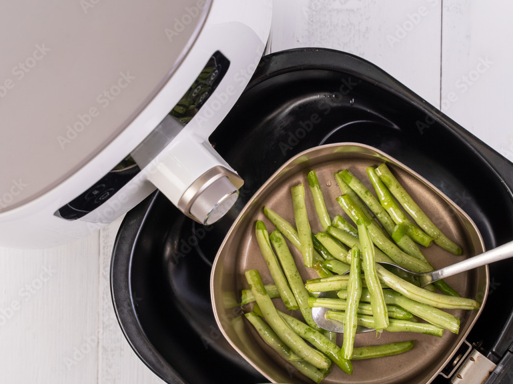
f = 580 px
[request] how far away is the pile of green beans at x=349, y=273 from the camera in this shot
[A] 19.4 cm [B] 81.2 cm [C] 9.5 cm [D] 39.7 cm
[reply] [D] 39.7 cm
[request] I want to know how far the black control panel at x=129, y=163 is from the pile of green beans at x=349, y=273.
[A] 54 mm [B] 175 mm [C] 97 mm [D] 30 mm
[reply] [B] 175 mm
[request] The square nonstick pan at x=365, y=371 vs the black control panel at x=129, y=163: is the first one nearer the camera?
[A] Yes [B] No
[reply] [B] No
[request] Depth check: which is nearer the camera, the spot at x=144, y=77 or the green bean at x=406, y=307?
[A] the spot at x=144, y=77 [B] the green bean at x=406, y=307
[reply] [A] the spot at x=144, y=77
